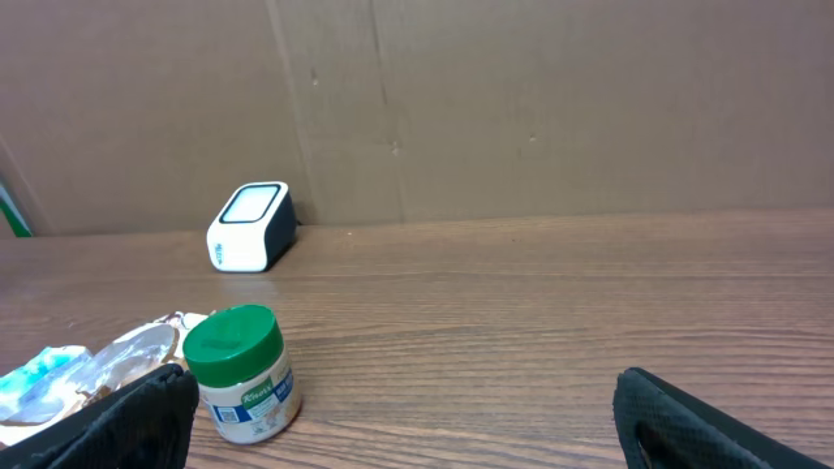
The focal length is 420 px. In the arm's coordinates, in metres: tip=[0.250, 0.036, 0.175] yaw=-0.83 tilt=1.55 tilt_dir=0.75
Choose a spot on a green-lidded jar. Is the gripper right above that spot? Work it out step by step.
Green-lidded jar: at (232, 345)
Spot straight below the gripper: below the picture
Gap right in the picture ~ -0.141 m
Gap up in the picture ~ 0.157 m
Picture right, in the arm's axes = (cos(yaw), sin(yaw)) = (cos(-0.83), sin(-0.83)) = (0.675, -0.738)
Picture up, in the arm's axes = (-sin(yaw), cos(yaw)) = (0.738, 0.675)
Move = gap right * picture right + gap up * picture up = -0.141 * (0.675, -0.738) + 0.157 * (0.738, 0.675) = (0.021, 0.210) m
Target = tip + move = (0.250, 0.036) + (0.021, 0.210) = (0.271, 0.246) m
Length of the move = sqrt(0.021**2 + 0.210**2) = 0.211 m
Lined up (within 0.02 m)? 0.211 >= 0.02, so no
